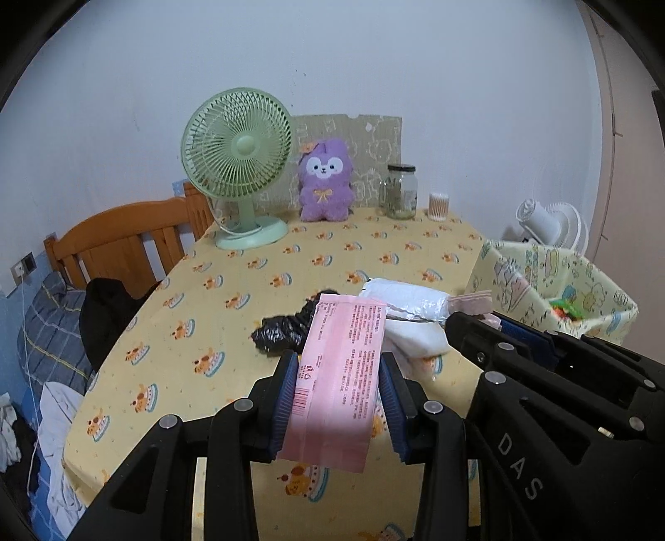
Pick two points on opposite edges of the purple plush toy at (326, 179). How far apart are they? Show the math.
Real size: about 12.8 cm
Edges: (299, 180), (351, 179)
Size in pixels = sqrt((351 - 299)^2 + (180 - 179)^2) = 52 px
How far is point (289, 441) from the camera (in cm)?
9.6
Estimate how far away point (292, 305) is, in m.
0.33
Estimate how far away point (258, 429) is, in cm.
7.0
